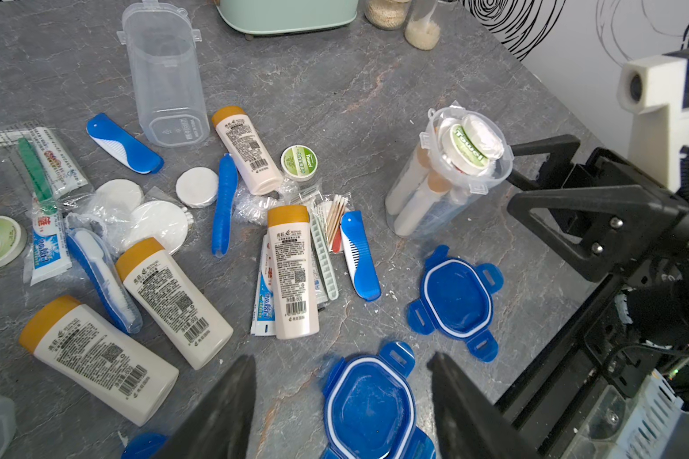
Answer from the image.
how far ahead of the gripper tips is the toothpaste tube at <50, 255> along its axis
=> Approximately 5.7 in
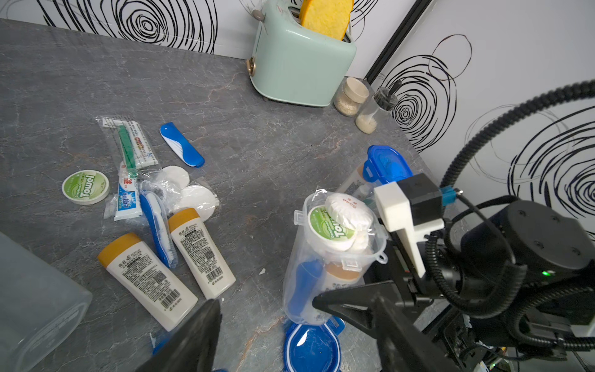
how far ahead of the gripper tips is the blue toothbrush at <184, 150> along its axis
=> Approximately 11.2 in
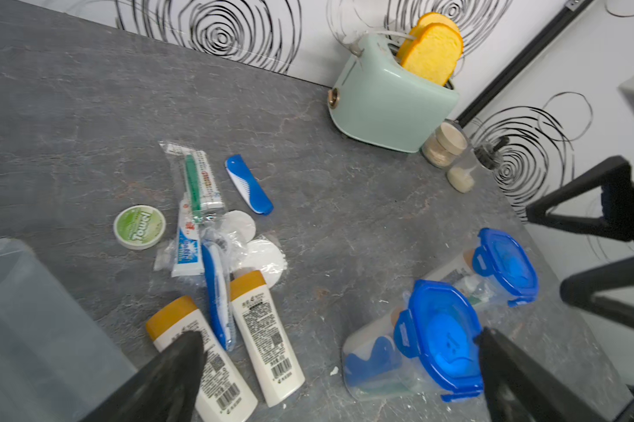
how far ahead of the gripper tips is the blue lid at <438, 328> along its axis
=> Approximately 4.1 in
